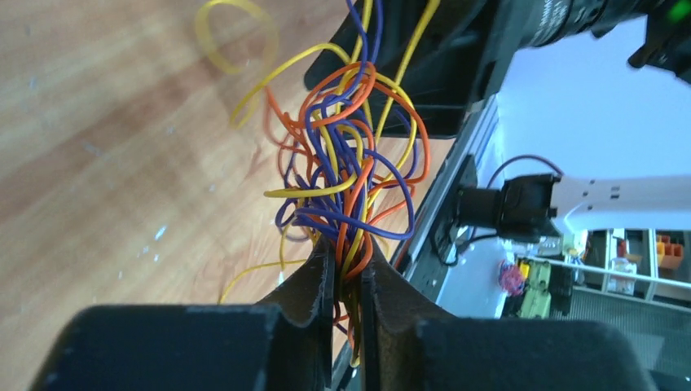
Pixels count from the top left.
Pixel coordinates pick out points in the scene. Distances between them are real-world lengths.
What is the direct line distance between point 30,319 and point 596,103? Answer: About 81.5 cm
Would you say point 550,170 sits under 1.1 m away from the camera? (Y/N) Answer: Y
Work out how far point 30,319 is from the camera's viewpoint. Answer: About 14.5 cm
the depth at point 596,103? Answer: About 65.5 cm
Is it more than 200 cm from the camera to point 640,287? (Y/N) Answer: Y
